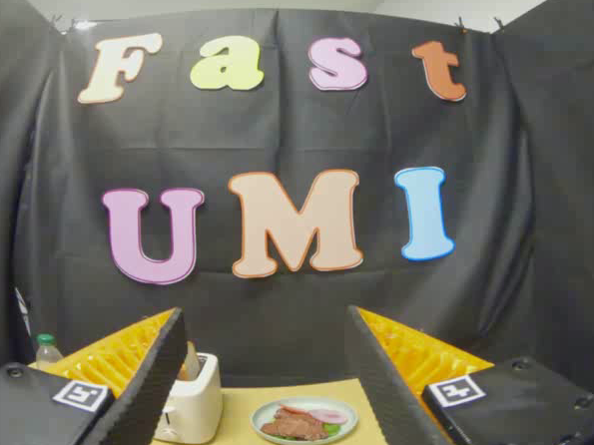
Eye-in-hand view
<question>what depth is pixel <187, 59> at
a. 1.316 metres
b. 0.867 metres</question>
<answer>b. 0.867 metres</answer>
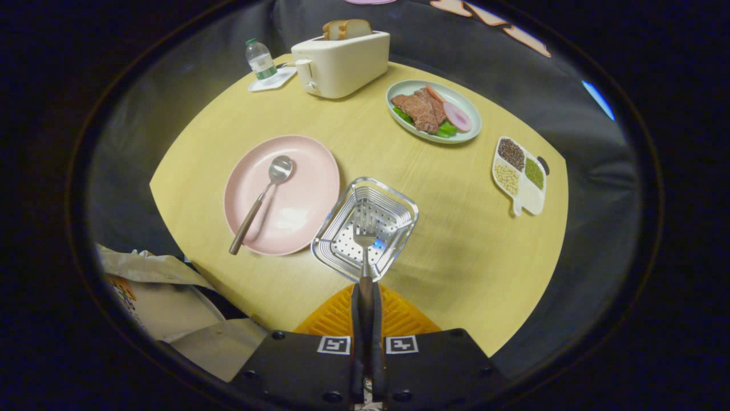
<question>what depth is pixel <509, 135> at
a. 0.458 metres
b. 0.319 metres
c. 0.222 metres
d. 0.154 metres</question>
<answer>b. 0.319 metres</answer>
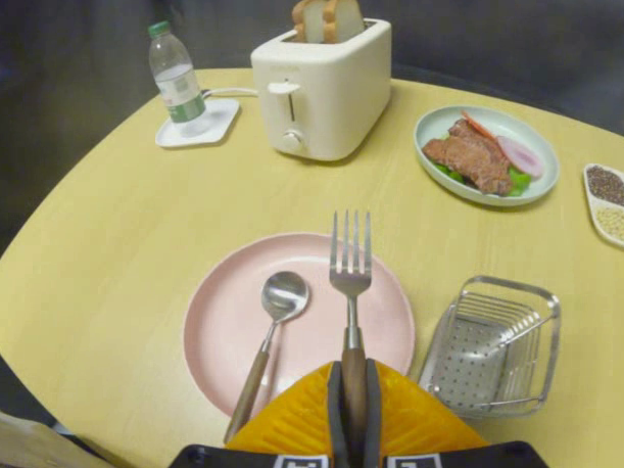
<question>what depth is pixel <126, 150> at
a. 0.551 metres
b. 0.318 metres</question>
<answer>a. 0.551 metres</answer>
